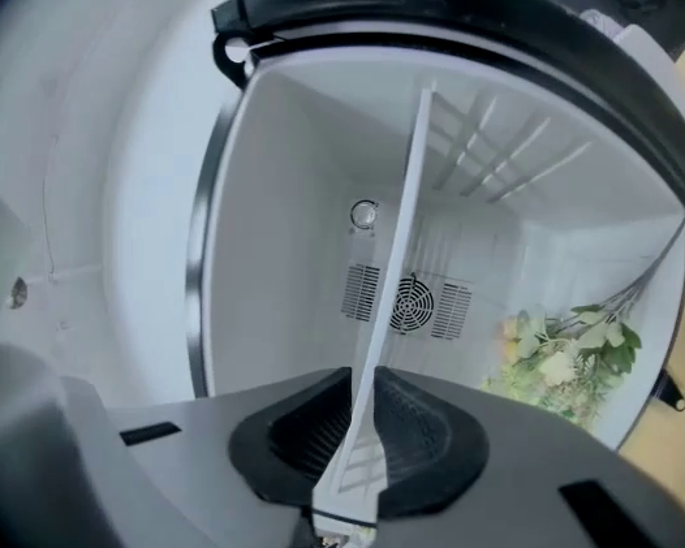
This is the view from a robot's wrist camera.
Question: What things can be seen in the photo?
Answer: A mini fridge, artificial-looking flowers, a white rack, vents and a gripper

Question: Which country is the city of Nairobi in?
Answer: Kenya

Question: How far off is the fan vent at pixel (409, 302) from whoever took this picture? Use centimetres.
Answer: 28.8cm

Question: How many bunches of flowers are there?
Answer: One

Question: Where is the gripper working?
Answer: It is reaching into the open, white interior of what looks like a small fridge.

